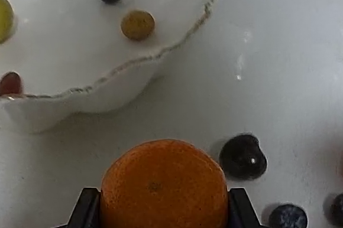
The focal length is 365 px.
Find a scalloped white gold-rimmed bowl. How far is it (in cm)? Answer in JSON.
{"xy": [73, 109], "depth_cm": 20.1}
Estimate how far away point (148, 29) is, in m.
0.29
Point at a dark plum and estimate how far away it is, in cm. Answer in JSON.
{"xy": [242, 157], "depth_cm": 20.9}
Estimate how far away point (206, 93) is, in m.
0.27
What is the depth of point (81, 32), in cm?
31.5
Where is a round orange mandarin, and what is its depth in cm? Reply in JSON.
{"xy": [164, 204], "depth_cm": 10.3}
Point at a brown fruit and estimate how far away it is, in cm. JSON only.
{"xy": [137, 26], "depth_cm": 29.1}
